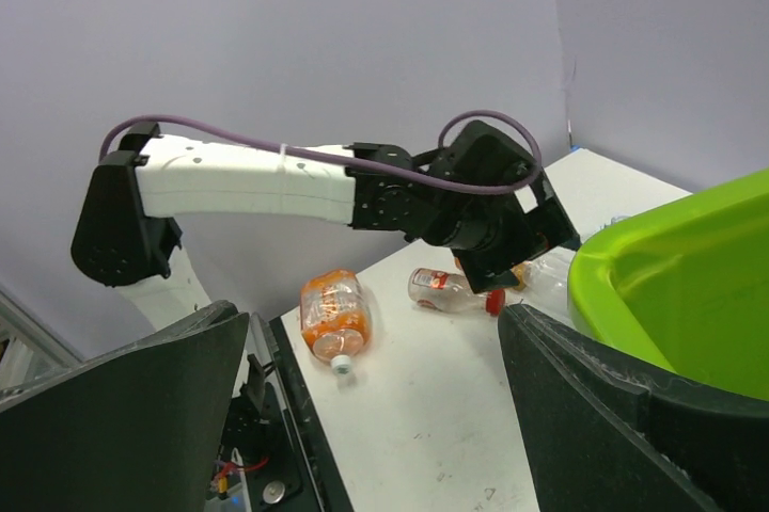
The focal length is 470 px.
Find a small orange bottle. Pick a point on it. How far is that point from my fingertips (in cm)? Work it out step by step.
Where the fingertips would meet: pixel (370, 312), depth: about 14.9 cm
Small orange bottle: pixel (334, 308), depth: about 73.2 cm
Forward = object depth - fingertip depth = 73.2 - 14.9 = 58.3 cm
Right of the fingertips: about -6.8 cm
Down from the fingertips: about 6.6 cm
Total distance = sqrt(forward^2 + right^2 + down^2) = sqrt(58.3^2 + (-6.8)^2 + 6.6^2) = 59.1 cm
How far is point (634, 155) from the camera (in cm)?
84.8
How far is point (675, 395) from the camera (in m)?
0.075
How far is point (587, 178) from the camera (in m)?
0.880
